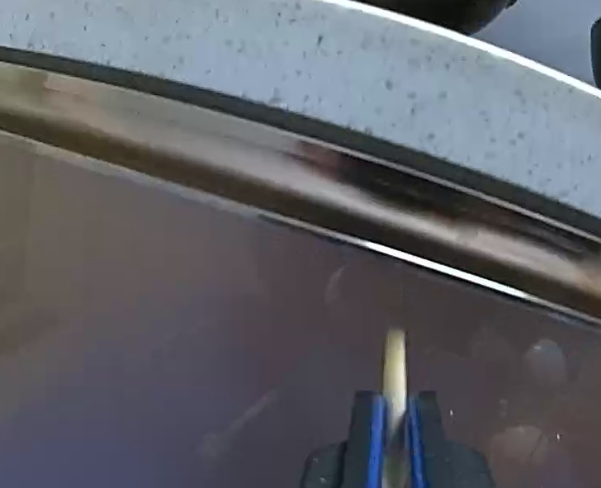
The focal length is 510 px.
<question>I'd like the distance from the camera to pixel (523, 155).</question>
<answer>15.8cm.</answer>
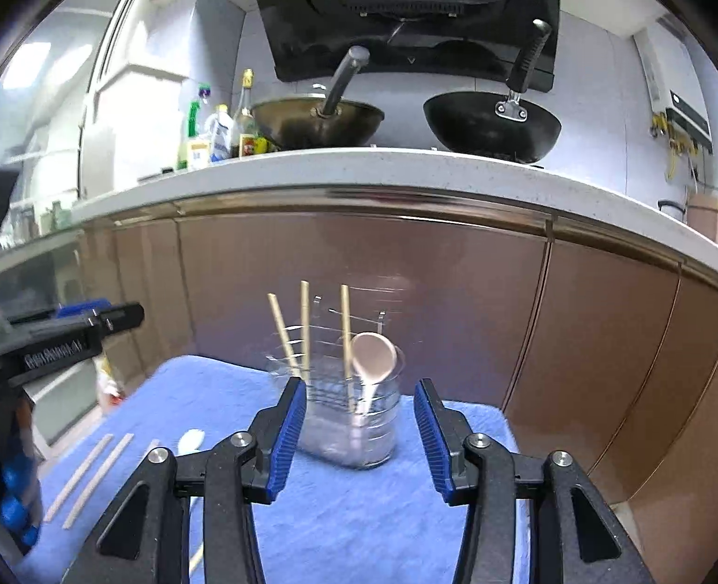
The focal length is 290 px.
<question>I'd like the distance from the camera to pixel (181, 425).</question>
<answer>31.6cm.</answer>
